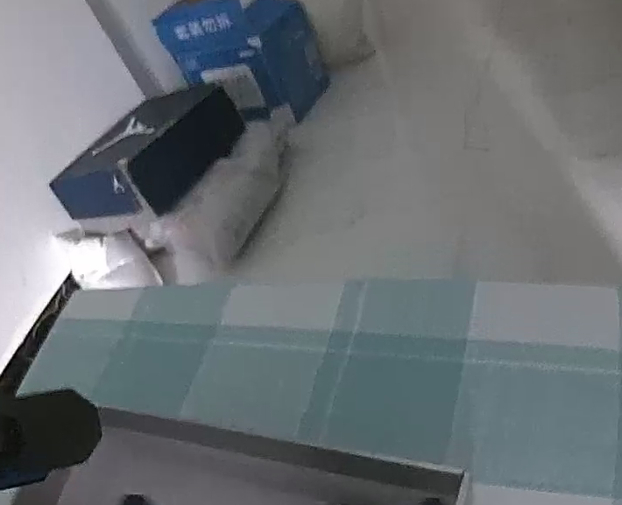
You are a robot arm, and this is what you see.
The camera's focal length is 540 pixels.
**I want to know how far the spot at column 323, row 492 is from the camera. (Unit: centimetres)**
Close to 20.0 cm.

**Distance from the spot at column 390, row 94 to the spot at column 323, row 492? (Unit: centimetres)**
Around 126.3 cm.

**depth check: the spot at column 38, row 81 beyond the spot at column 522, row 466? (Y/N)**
Y.

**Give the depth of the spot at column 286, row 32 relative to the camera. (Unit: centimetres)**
127.7 cm or so.

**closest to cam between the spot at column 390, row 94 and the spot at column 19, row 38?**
The nearer one is the spot at column 19, row 38.

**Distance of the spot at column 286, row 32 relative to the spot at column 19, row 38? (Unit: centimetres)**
Best guess: 62.8 cm.

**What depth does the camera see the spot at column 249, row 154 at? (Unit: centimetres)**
Approximately 109.4 cm.

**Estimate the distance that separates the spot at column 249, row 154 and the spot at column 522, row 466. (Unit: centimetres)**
roughly 96.7 cm

